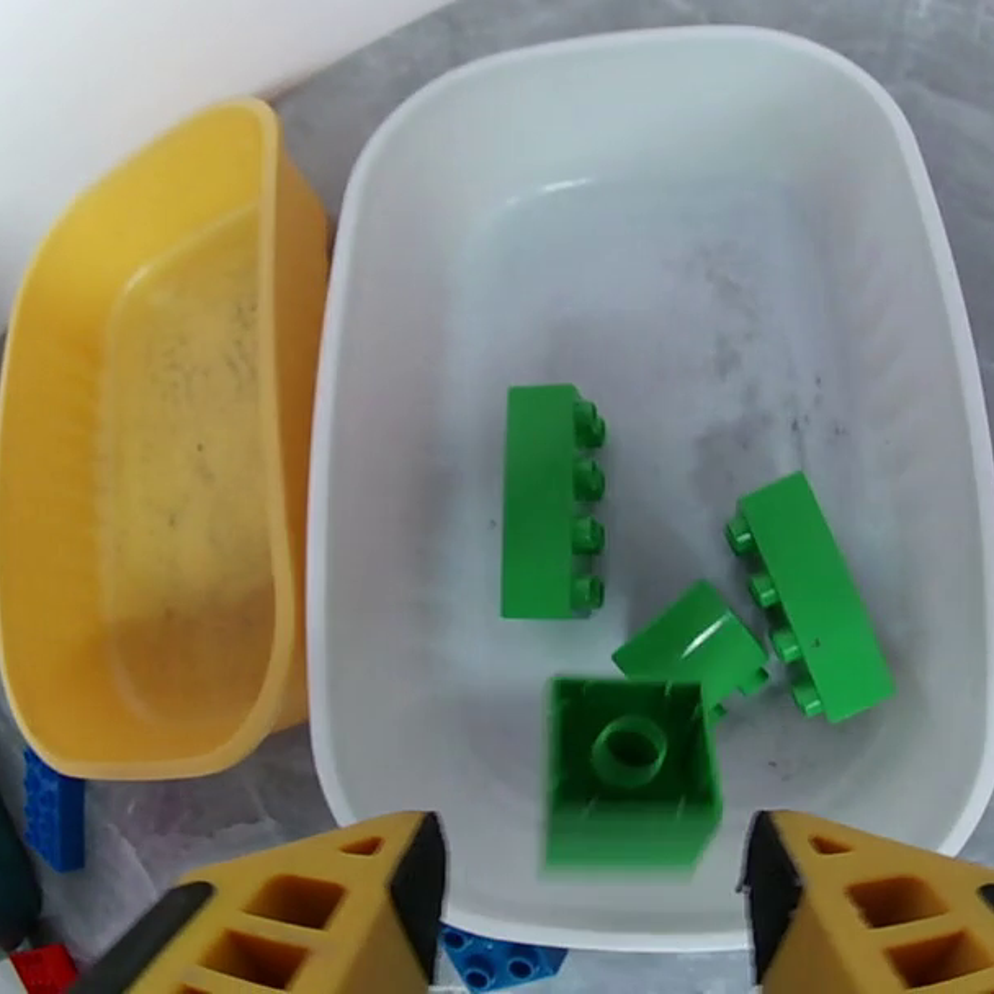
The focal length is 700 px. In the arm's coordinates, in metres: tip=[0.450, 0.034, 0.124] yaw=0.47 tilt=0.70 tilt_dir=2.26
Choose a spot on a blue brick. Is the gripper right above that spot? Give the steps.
Blue brick: at (492, 965)
Where the gripper would land: (666, 739)
Offset right in the picture ≈ -0.052 m
Offset up in the picture ≈ -0.076 m
Picture right, in the arm's axes = (cos(yaw), sin(yaw)) = (cos(0.47), sin(0.47)) = (0.892, 0.453)
Picture up, in the arm's axes = (-sin(yaw), cos(yaw)) = (-0.453, 0.892)
Move = offset right × picture right + offset up × picture up = -0.052 × (0.892, 0.453) + (-0.076) × (-0.453, 0.892) = (-0.012, -0.091) m
New position = tip + move = (0.450, 0.034) + (-0.012, -0.091) = (0.438, -0.057) m
Distance to move = √((-0.012)² + (-0.091)²) = 0.092 m
Lined up (within 0.02 m)? 0.092 ≥ 0.02, so no
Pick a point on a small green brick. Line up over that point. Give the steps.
Small green brick: at (556, 425)
Where the gripper would land: (666, 739)
Offset right in the picture ≈ -0.025 m
Offset up in the picture ≈ 0.088 m
Picture right, in the arm's axes = (cos(yaw), sin(yaw)) = (cos(0.47), sin(0.47)) = (0.892, 0.453)
Picture up, in the arm's axes = (-sin(yaw), cos(yaw)) = (-0.453, 0.892)
Move = offset right × picture right + offset up × picture up = -0.025 × (0.892, 0.453) + 0.088 × (-0.453, 0.892) = (-0.062, 0.067) m
New position = tip + move = (0.450, 0.034) + (-0.062, 0.067) = (0.388, 0.101) m
Distance to move = √((-0.062)² + 0.067²) = 0.091 m
Already lined up (within 0.02 m)? 0.091 ≥ 0.02, so no
